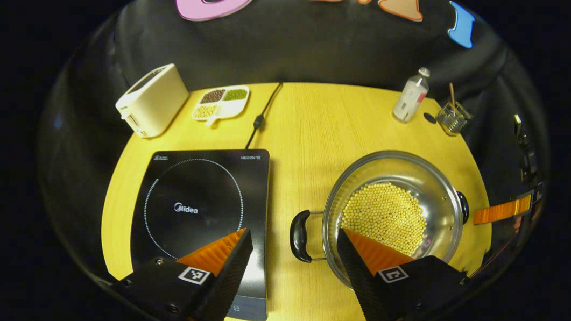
Q1. Camera-to-spot at (235, 140) range? Tell me briefly.
A1. Looks like 357 mm.

Q2. If you measured straight from the spot at (376, 190) to the table seen at (314, 124) with a ruler, what would you get? Tell me briefly.
A2. 213 mm

Q3. Tell me the distance from the viewpoint to the table seen at (314, 124). Answer in a sentence.
A3. Its depth is about 380 mm.

Q4. The spot at (226, 161) — depth? Tell me briefly.
A4. 270 mm or so.

Q5. Would you say the spot at (160, 83) is behind the cooktop seen at (201, 216), depth-wise, from the camera's view? (Y/N)
A5. Y.

Q6. What's the camera's distance to the spot at (426, 152)? Tell me briefly.
A6. Maybe 332 mm.

Q7. The spot at (165, 78) — depth? Answer in a sentence.
A7. The depth is 330 mm.

